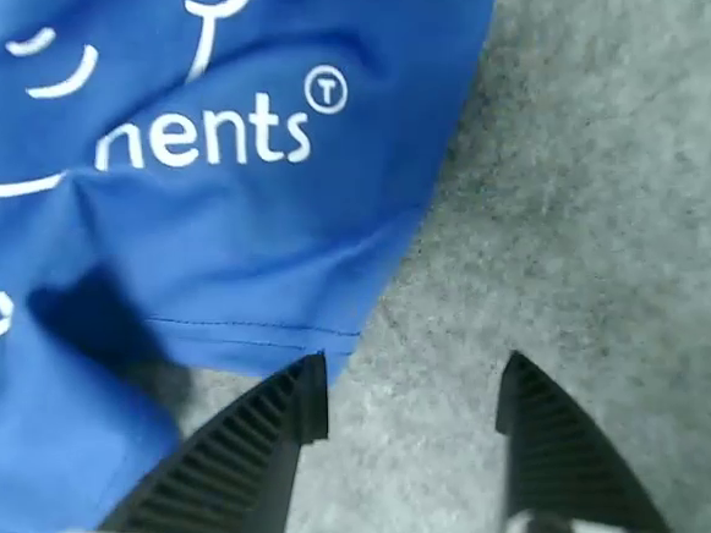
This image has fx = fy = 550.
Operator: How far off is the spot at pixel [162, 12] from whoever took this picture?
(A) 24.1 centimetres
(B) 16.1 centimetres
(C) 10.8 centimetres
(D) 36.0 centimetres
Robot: B
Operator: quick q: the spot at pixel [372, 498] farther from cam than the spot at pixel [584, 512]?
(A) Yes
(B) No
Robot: A
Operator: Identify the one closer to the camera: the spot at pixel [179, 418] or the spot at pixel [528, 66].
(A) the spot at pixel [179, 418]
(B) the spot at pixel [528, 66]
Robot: B
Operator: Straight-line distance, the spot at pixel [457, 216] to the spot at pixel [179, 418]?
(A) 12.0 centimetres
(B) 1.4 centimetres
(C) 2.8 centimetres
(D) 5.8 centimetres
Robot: A
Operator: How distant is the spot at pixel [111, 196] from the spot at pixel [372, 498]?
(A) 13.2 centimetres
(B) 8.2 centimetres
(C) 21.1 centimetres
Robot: A
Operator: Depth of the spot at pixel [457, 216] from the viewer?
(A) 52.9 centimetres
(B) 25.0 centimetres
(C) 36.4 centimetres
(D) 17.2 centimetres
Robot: D
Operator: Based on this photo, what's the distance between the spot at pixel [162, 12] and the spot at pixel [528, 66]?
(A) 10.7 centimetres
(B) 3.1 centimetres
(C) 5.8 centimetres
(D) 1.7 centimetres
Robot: A
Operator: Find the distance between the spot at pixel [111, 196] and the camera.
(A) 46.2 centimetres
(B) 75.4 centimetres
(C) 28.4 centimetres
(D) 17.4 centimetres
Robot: D
